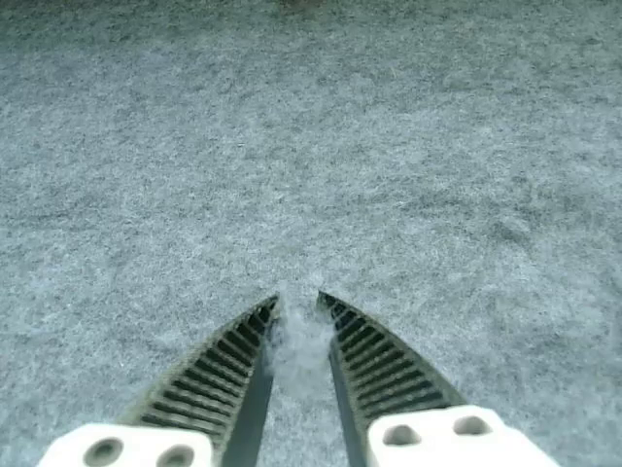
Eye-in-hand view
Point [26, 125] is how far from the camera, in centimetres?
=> 25.4
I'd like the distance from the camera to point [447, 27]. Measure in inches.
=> 10.4
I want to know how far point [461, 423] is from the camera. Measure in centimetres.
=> 7.6
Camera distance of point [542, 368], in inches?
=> 6.5
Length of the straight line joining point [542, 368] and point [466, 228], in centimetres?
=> 6.4
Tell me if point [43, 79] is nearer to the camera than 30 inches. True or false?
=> True
